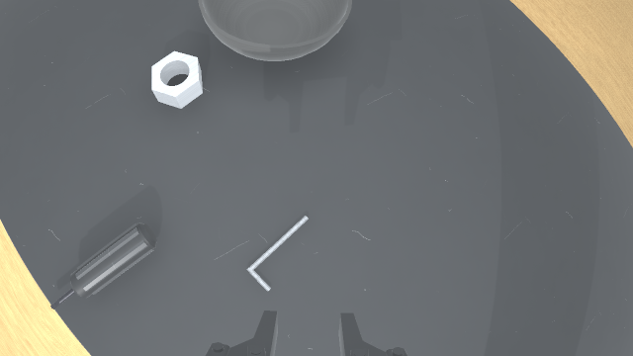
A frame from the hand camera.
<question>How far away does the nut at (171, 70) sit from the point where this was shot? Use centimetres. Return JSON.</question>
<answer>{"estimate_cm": 24.2}</answer>
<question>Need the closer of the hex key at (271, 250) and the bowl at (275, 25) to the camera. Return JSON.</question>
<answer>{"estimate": "hex key"}</answer>
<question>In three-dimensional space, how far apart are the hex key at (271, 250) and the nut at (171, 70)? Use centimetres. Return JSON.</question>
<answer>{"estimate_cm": 16.6}</answer>
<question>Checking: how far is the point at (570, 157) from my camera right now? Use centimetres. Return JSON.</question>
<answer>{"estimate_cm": 30.3}</answer>
